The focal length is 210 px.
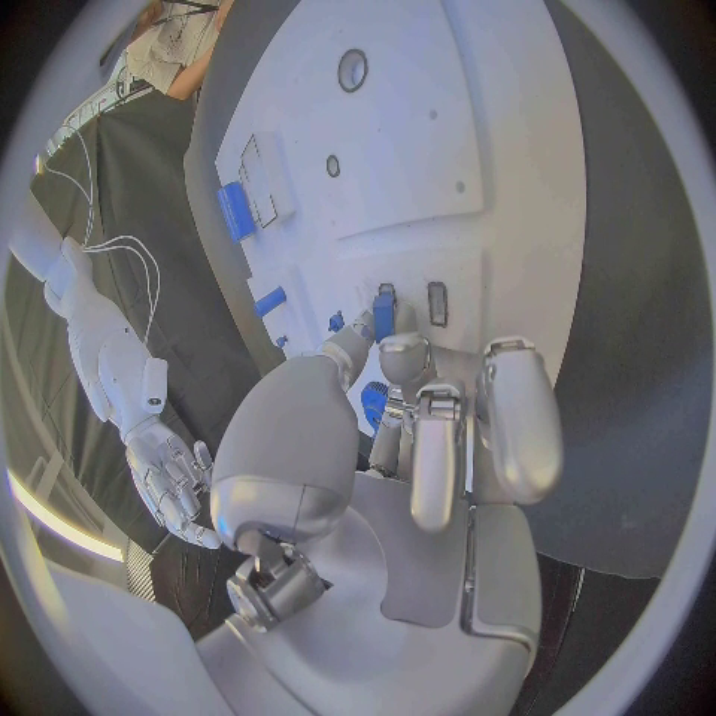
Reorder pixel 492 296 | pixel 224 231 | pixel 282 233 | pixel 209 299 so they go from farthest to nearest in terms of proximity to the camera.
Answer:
pixel 209 299, pixel 224 231, pixel 282 233, pixel 492 296

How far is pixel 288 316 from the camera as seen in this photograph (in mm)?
258

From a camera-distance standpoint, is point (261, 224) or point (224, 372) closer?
point (261, 224)

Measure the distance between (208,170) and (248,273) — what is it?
194 millimetres

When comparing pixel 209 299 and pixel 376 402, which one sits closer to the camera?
pixel 376 402

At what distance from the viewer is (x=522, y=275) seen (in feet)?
0.267

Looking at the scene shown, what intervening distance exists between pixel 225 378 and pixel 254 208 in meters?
1.214

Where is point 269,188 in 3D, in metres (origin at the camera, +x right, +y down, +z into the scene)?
(-0.082, -0.121, 0.144)

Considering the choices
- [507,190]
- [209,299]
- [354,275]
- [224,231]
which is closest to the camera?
[507,190]

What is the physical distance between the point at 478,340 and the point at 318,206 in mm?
141

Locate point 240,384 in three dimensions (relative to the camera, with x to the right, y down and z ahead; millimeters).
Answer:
(-804, 131, 1202)

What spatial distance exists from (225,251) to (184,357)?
2.849 feet

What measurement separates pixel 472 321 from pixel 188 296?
1.201m

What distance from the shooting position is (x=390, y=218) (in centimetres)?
10.9

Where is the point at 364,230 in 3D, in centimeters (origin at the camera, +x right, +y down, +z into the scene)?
(0.2, -6.8, 12.4)

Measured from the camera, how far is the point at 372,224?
0.118 metres

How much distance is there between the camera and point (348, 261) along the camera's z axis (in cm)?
15.4

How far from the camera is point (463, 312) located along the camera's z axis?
109 mm

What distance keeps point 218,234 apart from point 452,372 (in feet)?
1.631

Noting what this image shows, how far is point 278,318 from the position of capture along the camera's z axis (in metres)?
0.284

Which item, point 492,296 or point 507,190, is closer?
point 507,190

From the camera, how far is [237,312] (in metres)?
0.533

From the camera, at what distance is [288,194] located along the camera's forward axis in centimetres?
15.4
